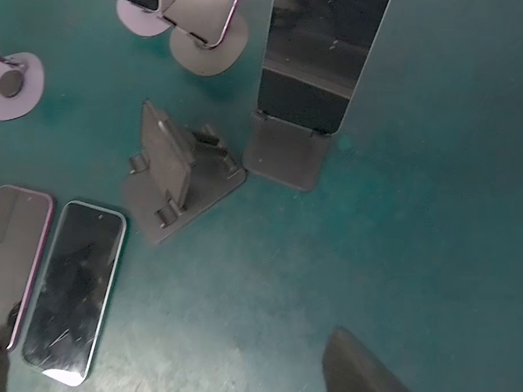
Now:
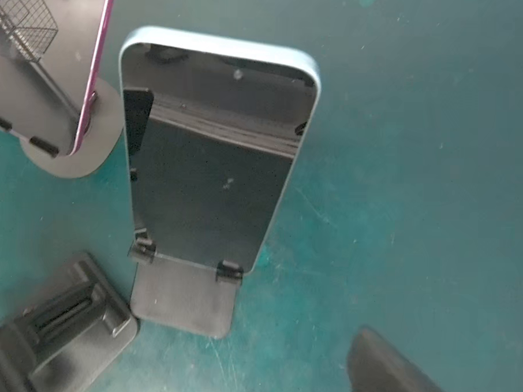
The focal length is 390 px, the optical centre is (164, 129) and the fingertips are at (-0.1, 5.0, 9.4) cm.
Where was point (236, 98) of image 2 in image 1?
out of view
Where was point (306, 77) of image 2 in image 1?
out of view
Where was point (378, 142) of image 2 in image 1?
[455, 72]
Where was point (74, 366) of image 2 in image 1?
[200, 193]
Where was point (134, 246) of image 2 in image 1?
[254, 109]
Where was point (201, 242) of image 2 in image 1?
[303, 108]
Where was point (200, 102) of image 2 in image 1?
out of view
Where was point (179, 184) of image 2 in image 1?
[300, 47]
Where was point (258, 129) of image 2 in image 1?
out of view
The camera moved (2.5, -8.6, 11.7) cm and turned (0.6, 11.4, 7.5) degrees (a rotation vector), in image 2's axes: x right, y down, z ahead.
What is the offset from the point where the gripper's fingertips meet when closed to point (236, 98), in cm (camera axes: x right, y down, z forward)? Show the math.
Same point in image 1: out of view, so can't triangulate
Depth ~ 13.9 cm
Right of the camera = (x - centre x) * depth / focal length = (236 - 164) * 13.9 / 390 = 2.6 cm
Down from the camera = (y - centre y) * depth / focal length = (98 - 129) * 13.9 / 390 = -1.1 cm
Offset = (right, down, depth) - fingertips = (2.6, -1.1, 13.9) - (-0.1, 5.0, 9.4) = (2.7, -6.1, 4.5) cm
Between the fingers? no
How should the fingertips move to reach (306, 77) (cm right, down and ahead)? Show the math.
Same point in image 1: out of view, so can't triangulate
Depth ~ 12.6 cm
Right of the camera = (x - centre x) * depth / focal length = (306 - 164) * 12.6 / 390 = 4.6 cm
Down from the camera = (y - centre y) * depth / focal length = (77 - 129) * 12.6 / 390 = -1.7 cm
Offset = (right, down, depth) - fingertips = (4.6, -1.7, 12.6) - (-0.1, 5.0, 9.4) = (4.7, -6.7, 3.2) cm
Between the fingers? no
